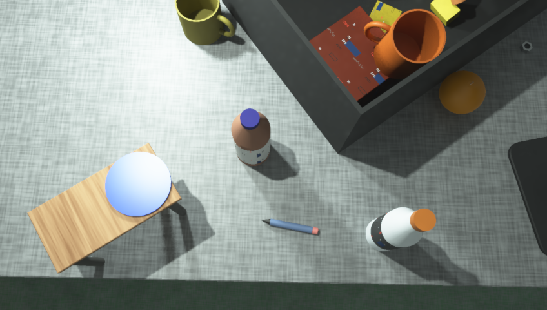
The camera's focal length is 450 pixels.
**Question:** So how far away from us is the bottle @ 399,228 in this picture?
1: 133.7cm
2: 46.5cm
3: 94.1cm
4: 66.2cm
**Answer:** 4

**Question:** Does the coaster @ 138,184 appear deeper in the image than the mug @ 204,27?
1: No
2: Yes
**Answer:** 1

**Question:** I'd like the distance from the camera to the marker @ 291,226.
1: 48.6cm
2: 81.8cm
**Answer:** 2

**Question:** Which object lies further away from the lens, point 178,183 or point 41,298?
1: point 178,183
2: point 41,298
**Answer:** 2

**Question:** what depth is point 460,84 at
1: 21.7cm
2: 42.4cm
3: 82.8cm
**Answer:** 3

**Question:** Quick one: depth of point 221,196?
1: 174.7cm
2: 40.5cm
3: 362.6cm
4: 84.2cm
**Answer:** 4

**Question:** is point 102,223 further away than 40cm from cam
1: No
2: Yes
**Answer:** 2

